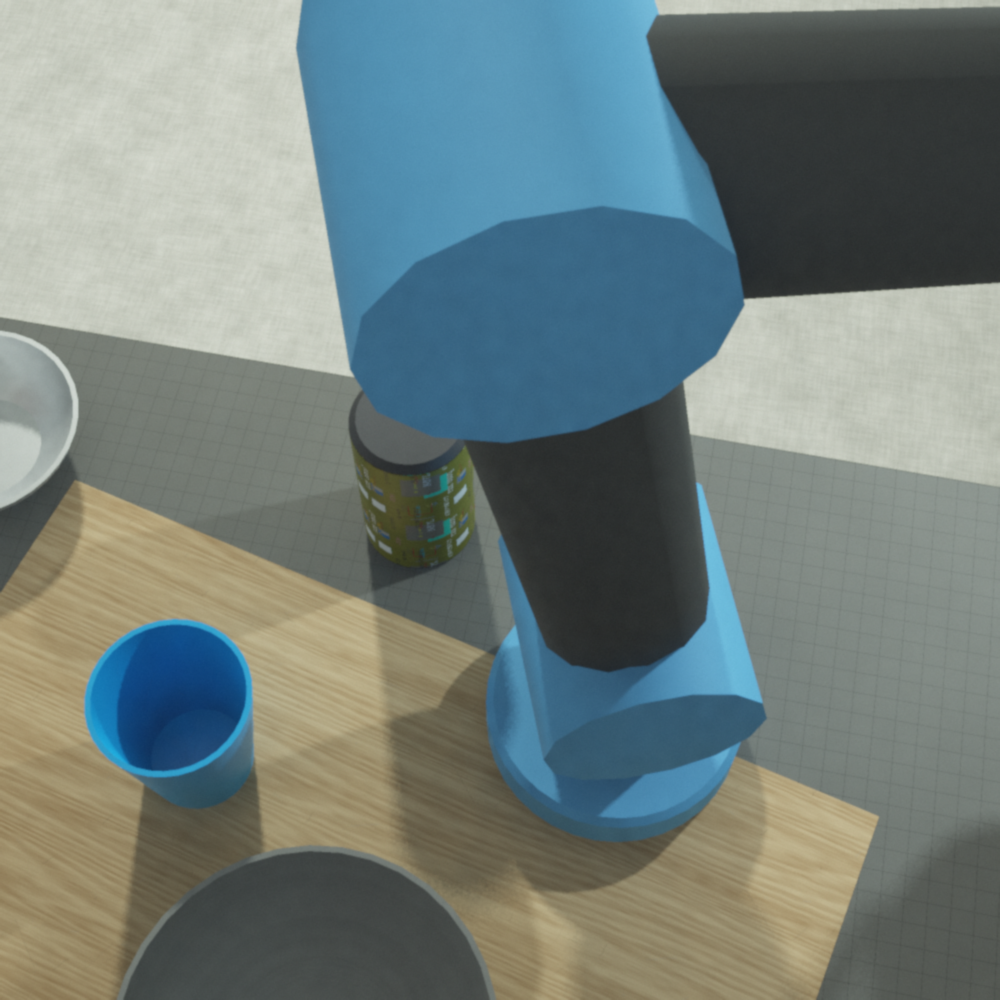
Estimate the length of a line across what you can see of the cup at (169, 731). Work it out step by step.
Real span ~ 9.5 cm
Endpoints: (169, 620), (169, 800)
Span in the image = 800 - 620 = 180 px
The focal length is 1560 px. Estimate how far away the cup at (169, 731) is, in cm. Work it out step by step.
Depth = focal length * real span / span in the image = 1560 * 9.5 / 180 = 82.3 cm
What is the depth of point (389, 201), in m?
0.393
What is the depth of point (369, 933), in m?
0.809
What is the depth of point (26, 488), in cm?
93.7
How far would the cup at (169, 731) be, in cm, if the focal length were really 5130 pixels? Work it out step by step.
Depth = focal length * real span / span in the image = 5130 * 9.5 / 180 = 270.8 cm
